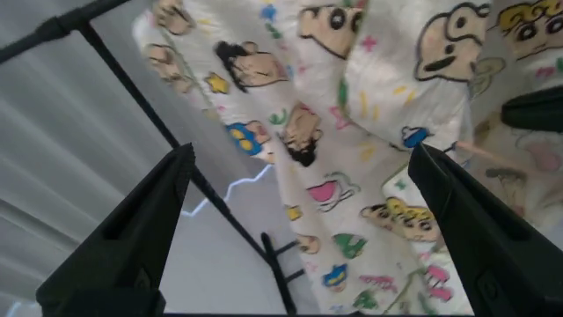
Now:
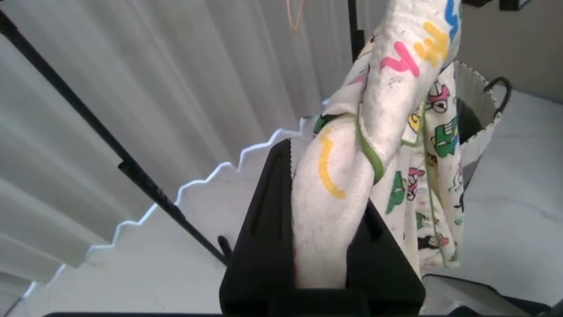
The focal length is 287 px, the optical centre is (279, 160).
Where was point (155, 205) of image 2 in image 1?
[206, 199]
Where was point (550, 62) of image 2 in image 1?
out of view
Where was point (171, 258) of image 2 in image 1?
[218, 249]
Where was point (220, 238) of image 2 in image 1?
[263, 234]
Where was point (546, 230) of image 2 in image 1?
out of view
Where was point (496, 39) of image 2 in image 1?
out of view
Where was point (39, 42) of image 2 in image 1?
[118, 51]
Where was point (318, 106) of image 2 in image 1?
hidden
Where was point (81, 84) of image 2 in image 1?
[149, 87]
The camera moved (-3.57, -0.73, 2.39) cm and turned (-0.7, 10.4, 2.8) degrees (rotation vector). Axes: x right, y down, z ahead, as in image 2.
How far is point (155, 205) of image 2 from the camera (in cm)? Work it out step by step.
In image 1: (206, 199)
Lens distortion: small
Corrected for the turn = (206, 199) rotated by (0.7, -10.4, -2.8) degrees = (149, 203)
Parallax in x = 149 − 155 = -6 px, too small to triangulate
Depth ≈ 155.7 cm
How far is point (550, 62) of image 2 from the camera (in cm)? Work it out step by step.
In image 1: out of view, so can't triangulate
Depth ≈ 130.4 cm
